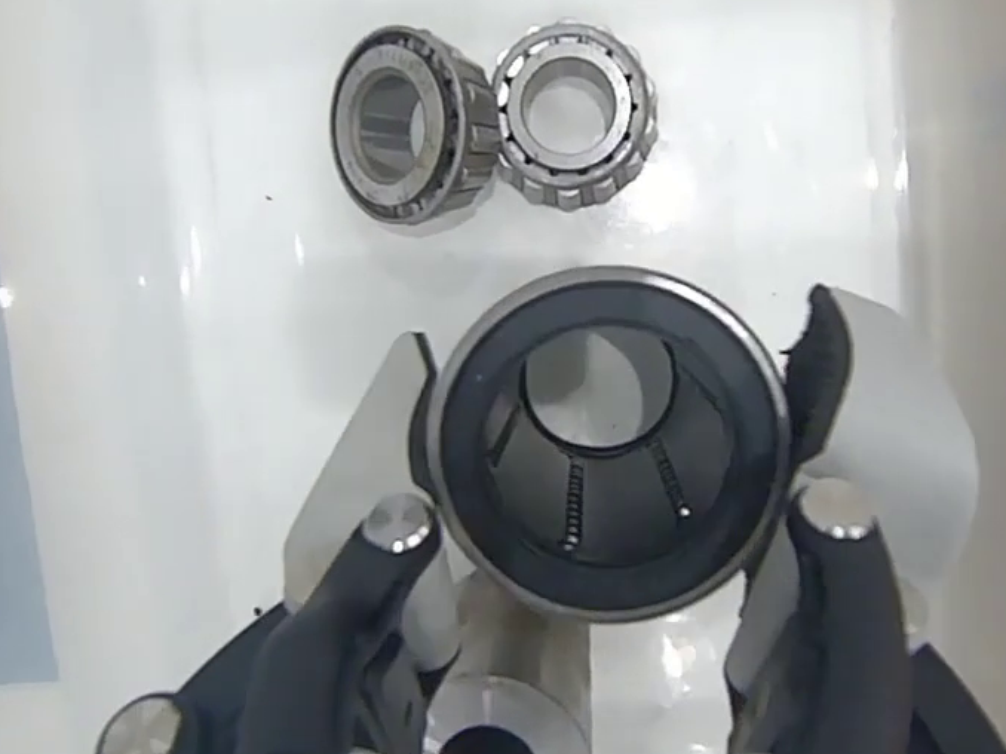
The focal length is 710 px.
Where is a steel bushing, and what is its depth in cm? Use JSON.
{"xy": [571, 174], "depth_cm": 14.8}
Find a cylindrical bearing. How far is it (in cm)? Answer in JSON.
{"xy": [413, 113], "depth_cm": 14.3}
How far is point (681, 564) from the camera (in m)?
0.101
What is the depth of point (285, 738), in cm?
6.5
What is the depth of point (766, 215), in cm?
16.0
